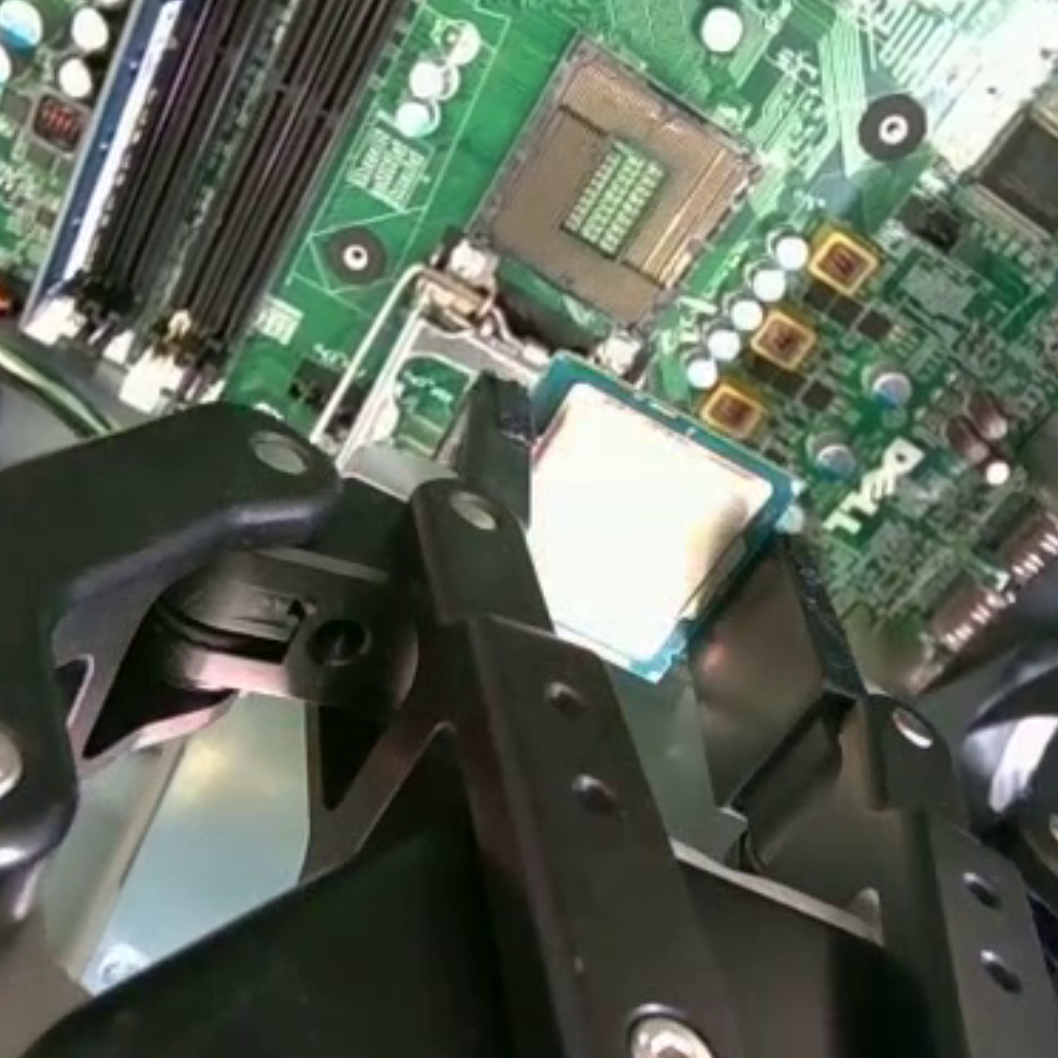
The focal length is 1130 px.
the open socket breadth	1.5 inches.
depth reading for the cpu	5.9 inches.
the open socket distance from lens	8.5 inches.
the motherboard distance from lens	9.1 inches.
